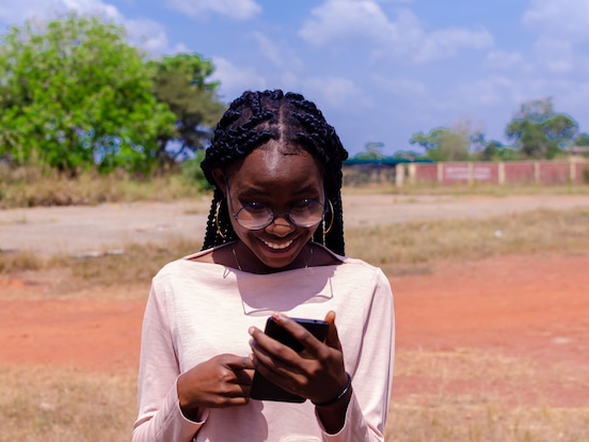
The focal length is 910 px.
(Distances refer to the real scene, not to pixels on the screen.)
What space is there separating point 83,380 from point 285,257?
4.06 metres

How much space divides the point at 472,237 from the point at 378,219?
18.2 feet

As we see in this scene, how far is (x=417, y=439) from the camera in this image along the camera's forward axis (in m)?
4.34

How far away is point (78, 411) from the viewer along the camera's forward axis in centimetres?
484

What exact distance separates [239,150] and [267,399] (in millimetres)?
504

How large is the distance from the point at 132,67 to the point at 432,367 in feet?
71.4

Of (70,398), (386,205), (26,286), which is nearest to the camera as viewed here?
(70,398)

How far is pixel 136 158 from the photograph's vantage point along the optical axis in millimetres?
26916

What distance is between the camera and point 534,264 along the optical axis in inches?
426

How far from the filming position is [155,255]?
11.3 meters

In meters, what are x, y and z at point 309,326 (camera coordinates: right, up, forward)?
(0.03, -0.17, 1.51)

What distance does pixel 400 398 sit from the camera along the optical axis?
5274 millimetres

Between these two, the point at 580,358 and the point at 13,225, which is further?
the point at 13,225

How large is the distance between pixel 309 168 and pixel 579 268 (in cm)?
929

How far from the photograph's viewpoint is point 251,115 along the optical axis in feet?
6.14

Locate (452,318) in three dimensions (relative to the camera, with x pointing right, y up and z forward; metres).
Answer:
(1.37, -0.85, 7.87)

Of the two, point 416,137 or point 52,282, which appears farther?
point 416,137

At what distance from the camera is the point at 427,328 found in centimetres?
746

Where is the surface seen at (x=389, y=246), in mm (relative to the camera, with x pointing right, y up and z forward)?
(1274, -335, 12119)

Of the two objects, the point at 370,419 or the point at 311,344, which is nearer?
the point at 311,344

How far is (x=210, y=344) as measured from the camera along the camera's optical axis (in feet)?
5.65

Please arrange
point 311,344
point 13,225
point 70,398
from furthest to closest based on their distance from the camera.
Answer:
point 13,225, point 70,398, point 311,344

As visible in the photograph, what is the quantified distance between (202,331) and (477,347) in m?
5.27
